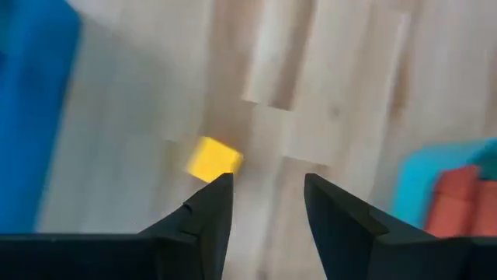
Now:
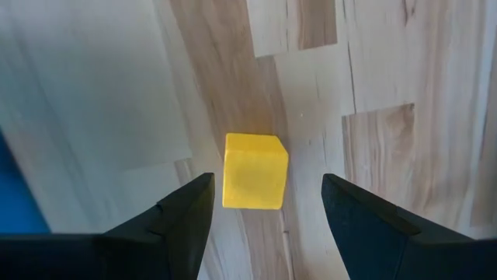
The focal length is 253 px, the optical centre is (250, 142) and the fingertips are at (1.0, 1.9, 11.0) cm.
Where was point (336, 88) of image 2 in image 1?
[284, 137]
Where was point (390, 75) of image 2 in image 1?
[318, 143]
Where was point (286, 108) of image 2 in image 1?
[250, 138]
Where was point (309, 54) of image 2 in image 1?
[274, 110]
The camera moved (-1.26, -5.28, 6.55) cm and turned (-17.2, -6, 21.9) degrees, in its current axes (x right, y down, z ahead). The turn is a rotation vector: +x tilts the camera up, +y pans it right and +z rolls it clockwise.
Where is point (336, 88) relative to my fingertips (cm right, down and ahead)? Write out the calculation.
Same point in image 1: (284, 137)
Lens distortion: small
Without the rotation = (284, 137) rotated by (17.2, 6, -21.9) degrees = (294, 40)
Shift in y = 40 − 88 = -48 px
Pixels from centre = 40 − 142 = -102 px
Depth = (focal length × move down − pixels from centre × move ahead) / shift = (253 × (-5.28) − (-102) × 6.55) / (-48) = (-1335.84 − (-668.1)) / (-48) = -667.74 / (-48) = 13.9 cm
Right of the camera = (x − centre x) × depth / focal length = (336 − 250) × 13.9 / 253 = 4.7 cm
Down from the camera = (y − centre y) × depth / focal length = (88 − 142) × 13.9 / 253 = -3.0 cm
From the fingertips = (right, down, depth) − fingertips = (4.7, -3.0, 13.9) − (1.0, 1.9, 11.0) = (3.7, -4.9, 2.9) cm
Between the fingers? no
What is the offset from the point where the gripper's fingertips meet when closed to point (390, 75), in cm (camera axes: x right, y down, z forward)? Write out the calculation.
Same point in image 1: (318, 143)
Lens distortion: small
Without the rotation = (318, 143) rotated by (17.2, 6, -21.9) degrees = (332, 31)
Shift in x = 332 − 390 = -58 px
Pixels from centre = 332 − 250 = 82 px
Depth = (focal length × move right − pixels from centre × move ahead) / shift = (253 × (-1.26) − 82 × 6.55) / (-58) = (-318.78 − 537.1) / (-58) = -855.88 / (-58) = 14.8 cm
Right of the camera = (x − centre x) × depth / focal length = (390 − 250) × 14.8 / 253 = 8.2 cm
Down from the camera = (y − centre y) × depth / focal length = (75 − 142) × 14.8 / 253 = -3.9 cm
From the fingertips = (right, down, depth) − fingertips = (8.2, -3.9, 14.8) − (1.0, 1.9, 11.0) = (7.2, -5.8, 3.8) cm
Between the fingers? no
